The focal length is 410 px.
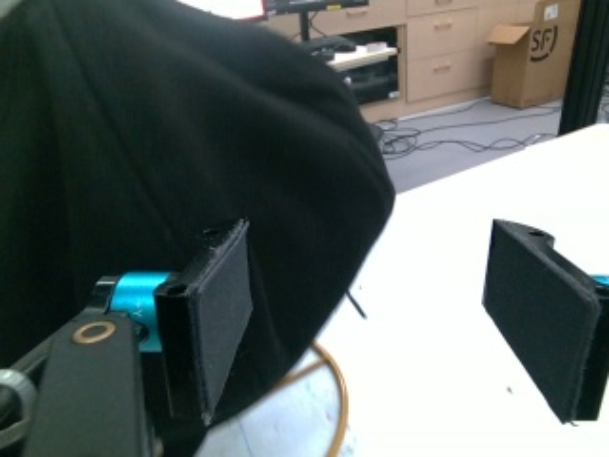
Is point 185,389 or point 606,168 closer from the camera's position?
point 185,389

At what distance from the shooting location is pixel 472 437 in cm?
25.4

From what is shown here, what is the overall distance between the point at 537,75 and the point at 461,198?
2783 millimetres

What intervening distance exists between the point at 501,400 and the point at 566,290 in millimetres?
243

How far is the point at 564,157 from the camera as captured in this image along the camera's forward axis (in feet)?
1.908

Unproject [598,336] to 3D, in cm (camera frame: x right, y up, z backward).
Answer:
(5.0, -1.8, -6.6)

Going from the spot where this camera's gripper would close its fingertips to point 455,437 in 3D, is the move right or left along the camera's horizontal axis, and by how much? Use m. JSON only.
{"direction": "right", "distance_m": 0.080}

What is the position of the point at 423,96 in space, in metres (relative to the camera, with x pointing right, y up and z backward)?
(0.866, 0.960, -2.945)

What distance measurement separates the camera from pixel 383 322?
13.75 inches

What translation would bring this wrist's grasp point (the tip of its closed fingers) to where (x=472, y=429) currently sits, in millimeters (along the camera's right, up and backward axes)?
(92, -122, -145)

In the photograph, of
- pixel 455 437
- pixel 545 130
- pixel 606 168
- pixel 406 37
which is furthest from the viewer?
pixel 406 37

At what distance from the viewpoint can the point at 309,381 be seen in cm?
30.8

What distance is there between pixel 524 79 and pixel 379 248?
2840mm

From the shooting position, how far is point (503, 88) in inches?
112.98

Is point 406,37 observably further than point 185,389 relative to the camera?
Yes

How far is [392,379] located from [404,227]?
0.701ft

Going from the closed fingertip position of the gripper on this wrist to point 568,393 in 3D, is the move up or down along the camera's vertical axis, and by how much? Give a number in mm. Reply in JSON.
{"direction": "down", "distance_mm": 22}

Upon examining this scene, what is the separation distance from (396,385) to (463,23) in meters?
3.122

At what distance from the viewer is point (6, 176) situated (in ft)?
0.471

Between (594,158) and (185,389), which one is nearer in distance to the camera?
(185,389)

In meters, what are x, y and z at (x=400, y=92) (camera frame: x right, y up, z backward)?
(0.683, 0.963, -2.881)

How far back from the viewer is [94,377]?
5.7cm

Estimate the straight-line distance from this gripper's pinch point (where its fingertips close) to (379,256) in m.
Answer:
0.326

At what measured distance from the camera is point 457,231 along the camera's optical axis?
0.452 meters

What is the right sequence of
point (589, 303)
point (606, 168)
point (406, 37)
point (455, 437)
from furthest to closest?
point (406, 37) > point (606, 168) > point (455, 437) > point (589, 303)

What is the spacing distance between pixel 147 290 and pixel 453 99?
333.3 cm

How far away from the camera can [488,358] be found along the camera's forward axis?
302 mm
